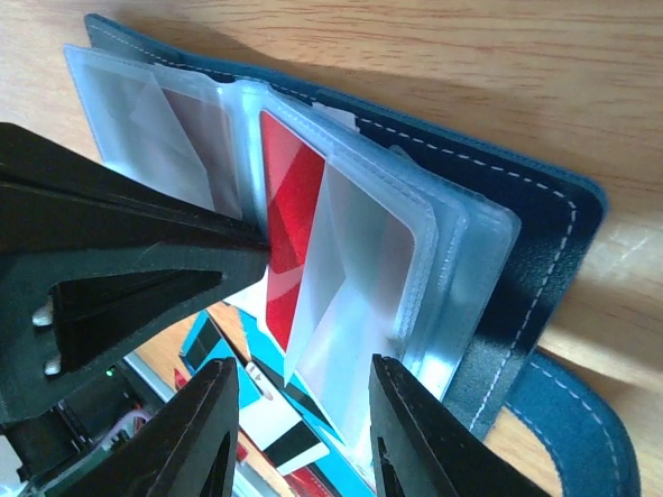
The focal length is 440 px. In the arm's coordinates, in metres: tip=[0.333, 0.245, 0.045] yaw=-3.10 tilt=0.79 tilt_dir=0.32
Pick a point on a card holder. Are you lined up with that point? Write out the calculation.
Card holder: pixel (559, 205)
Going straight down, the gripper lands at: (355, 334)
Offset right in the picture ≈ 0.028 m
Offset up in the picture ≈ 0.044 m
Picture right, in the arm's axes = (cos(yaw), sin(yaw)) = (cos(-3.10), sin(-3.10)) = (-0.999, -0.042)
Picture up, in the arm's axes = (-sin(yaw), cos(yaw)) = (0.042, -0.999)
Move = offset right × picture right + offset up × picture up = 0.028 × (-0.999, -0.042) + 0.044 × (0.042, -0.999) = (-0.026, -0.045) m
Goal = tip + move = (0.333, 0.245) + (-0.026, -0.045) = (0.307, 0.200) m
Length of the move = √((-0.026)² + (-0.045)²) = 0.052 m
Lined up (within 0.02 m)? 0.052 ≥ 0.02, so no
